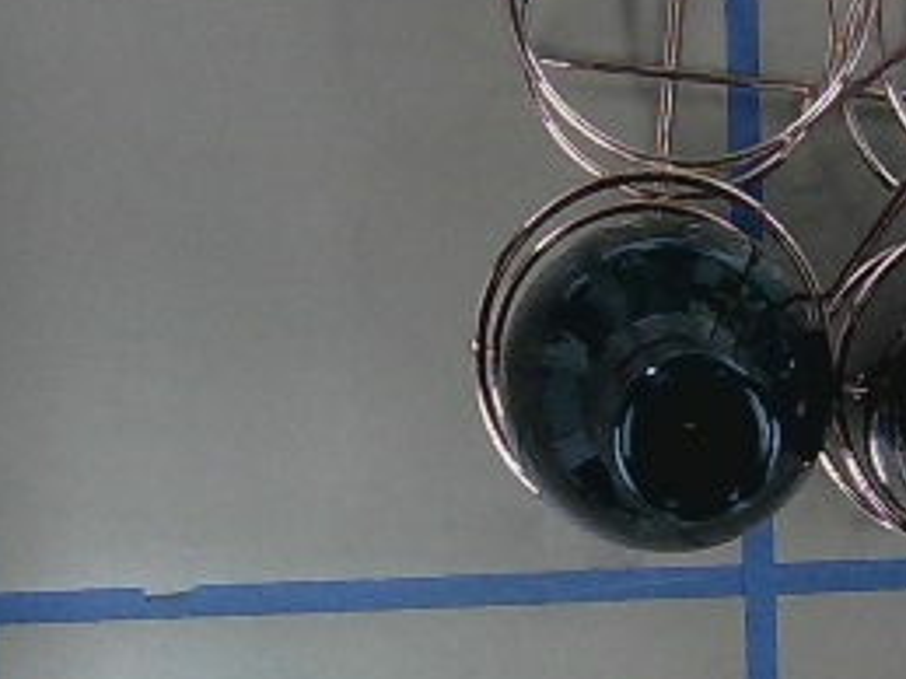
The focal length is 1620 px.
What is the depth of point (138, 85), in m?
0.48
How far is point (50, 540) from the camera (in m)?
0.49
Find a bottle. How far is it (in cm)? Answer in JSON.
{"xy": [666, 369], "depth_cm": 24.1}
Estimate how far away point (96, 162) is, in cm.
48.5
